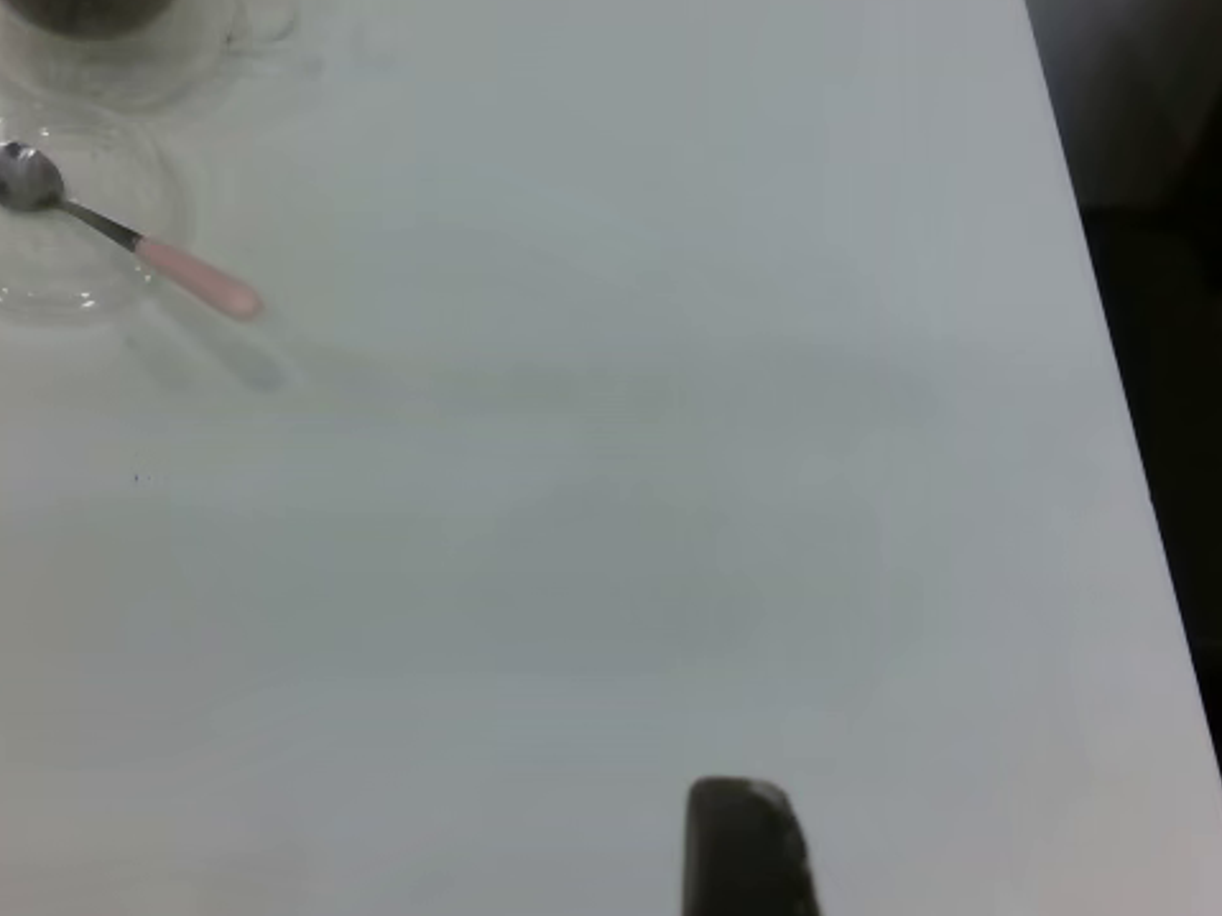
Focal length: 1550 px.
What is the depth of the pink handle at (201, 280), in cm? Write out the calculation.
Real span ≈ 5.0 cm
Opposite edges: (137, 245), (258, 311)
Span in the image = √((258 - 137)² + (311 - 245)²) = 138 px
Distance from the camera = focal length · real span / span in the image = 1550 · 5.0 / 138 = 56.2 cm
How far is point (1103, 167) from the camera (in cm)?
115.8
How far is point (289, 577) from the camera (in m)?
0.50
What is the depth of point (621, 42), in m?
0.61
